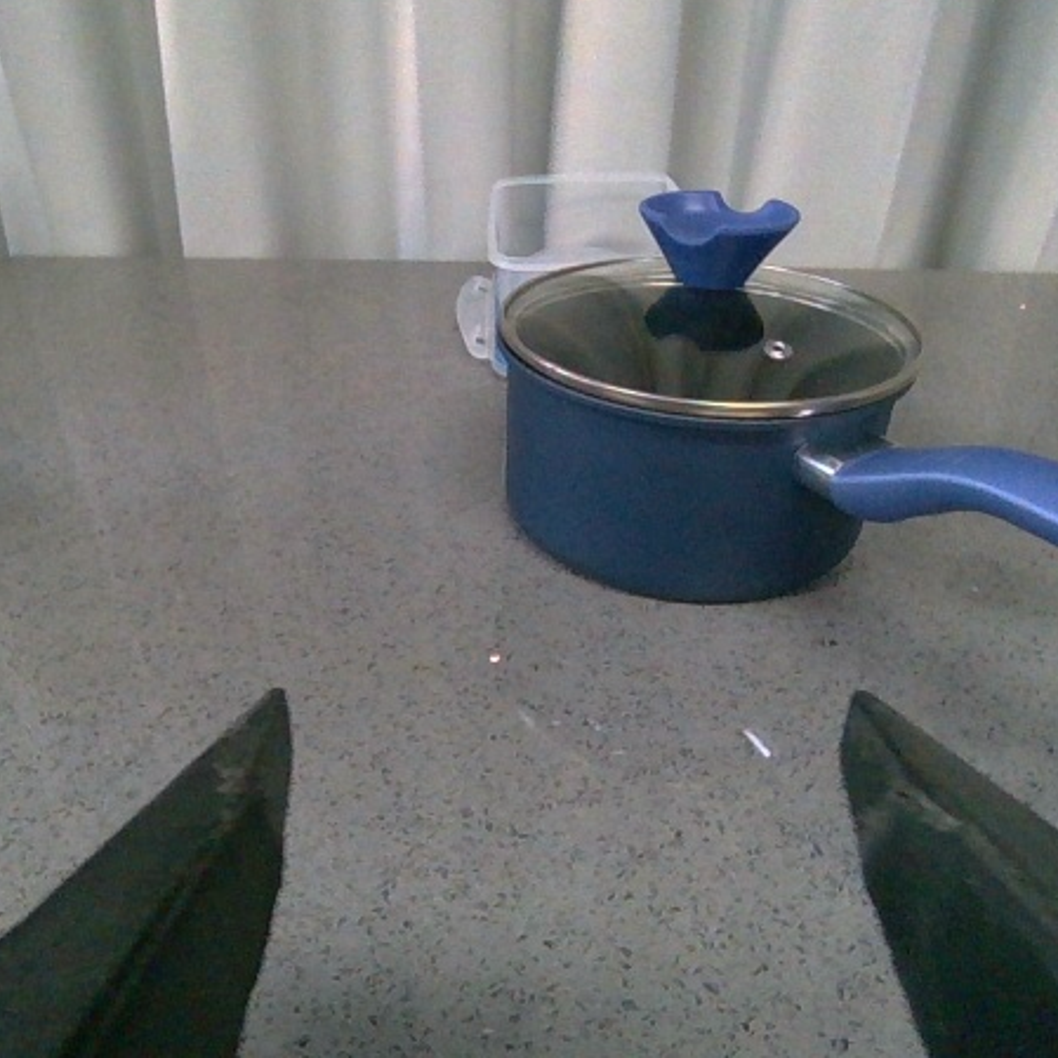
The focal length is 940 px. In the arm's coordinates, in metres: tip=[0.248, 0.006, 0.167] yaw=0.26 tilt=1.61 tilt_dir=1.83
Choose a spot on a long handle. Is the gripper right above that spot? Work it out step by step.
Long handle: at (1040, 512)
Going straight down, the gripper lands: below the image
Gap right in the image ≈ 0.149 m
Gap up in the image ≈ 0.153 m
Image right, in the arm's axes = (cos(yaw), sin(yaw)) = (cos(0.26), sin(0.26)) = (0.966, 0.257)
Image up, in the arm's axes = (-sin(yaw), cos(yaw)) = (-0.257, 0.966)
Move = gap right · image right + gap up · image up = 0.149 · (0.966, 0.257) + 0.153 · (-0.257, 0.966) = (0.105, 0.186) m
New position = tip + move = (0.248, 0.006) + (0.105, 0.186) = (0.353, 0.192) m
Distance to move = √(0.105² + 0.186²) = 0.214 m
Lined up (within 0.02 m)? 0.214 ≥ 0.02, so no
